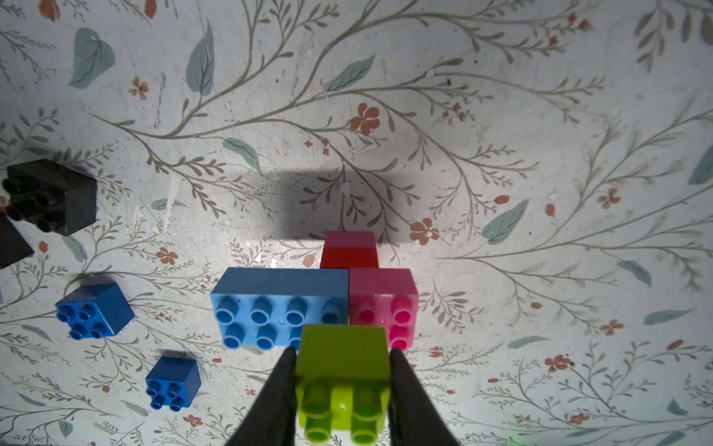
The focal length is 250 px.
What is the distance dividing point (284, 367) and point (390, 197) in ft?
0.345

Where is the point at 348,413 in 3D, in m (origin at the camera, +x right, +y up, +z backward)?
(0.001, -0.060, -0.082)

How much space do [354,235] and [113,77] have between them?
0.157 metres

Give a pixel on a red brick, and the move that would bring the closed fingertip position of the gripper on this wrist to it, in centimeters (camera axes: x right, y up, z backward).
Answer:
(349, 251), offset (0.1, 3.3, -4.8)

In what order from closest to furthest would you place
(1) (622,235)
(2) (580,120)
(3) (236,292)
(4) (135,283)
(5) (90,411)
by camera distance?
(3) (236,292), (2) (580,120), (1) (622,235), (4) (135,283), (5) (90,411)

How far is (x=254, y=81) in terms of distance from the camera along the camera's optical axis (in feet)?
0.439

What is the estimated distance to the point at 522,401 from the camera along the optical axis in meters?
0.224

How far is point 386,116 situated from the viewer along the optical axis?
13.8 centimetres

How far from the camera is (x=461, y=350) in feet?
0.667

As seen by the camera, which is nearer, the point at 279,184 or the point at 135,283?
the point at 279,184

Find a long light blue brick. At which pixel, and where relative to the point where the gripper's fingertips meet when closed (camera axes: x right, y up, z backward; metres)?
(281,305), offset (-0.030, 0.013, -0.020)

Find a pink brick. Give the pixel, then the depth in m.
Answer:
(383,305), 0.113 m

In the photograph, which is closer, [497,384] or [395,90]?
[395,90]

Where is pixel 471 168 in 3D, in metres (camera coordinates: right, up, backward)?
(0.074, 0.027, -0.147)

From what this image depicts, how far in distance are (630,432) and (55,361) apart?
536 mm

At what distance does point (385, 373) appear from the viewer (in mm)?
81

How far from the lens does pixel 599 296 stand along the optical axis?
0.583 feet

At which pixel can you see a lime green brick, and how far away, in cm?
(344, 371), 8.1 cm

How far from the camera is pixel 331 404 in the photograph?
0.079 meters

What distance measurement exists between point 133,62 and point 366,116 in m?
0.127

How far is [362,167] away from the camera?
0.149m
